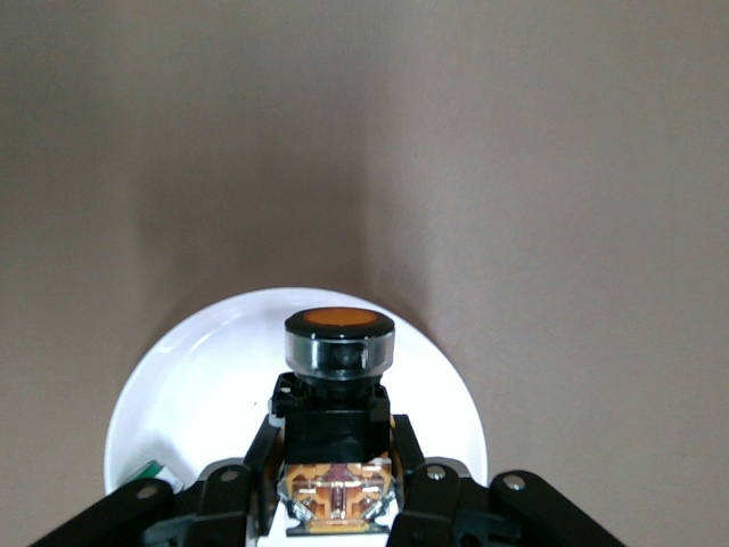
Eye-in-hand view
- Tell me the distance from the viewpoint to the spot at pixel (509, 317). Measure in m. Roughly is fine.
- About 0.22m
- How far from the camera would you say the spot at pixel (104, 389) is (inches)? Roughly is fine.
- About 9in
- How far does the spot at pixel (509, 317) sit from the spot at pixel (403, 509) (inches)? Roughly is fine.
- About 6in
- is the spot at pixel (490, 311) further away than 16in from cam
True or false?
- False
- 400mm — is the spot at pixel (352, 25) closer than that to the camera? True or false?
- True
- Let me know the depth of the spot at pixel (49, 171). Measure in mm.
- About 212mm
